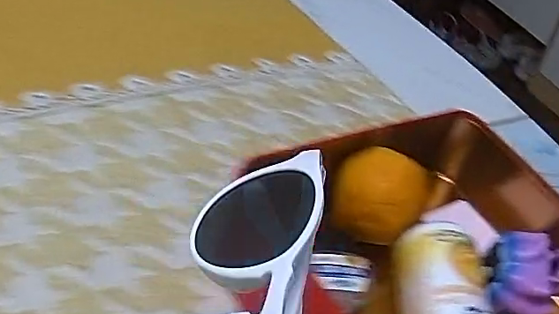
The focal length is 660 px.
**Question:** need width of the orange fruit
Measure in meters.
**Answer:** 0.051m

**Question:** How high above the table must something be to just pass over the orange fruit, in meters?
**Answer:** 0.060m

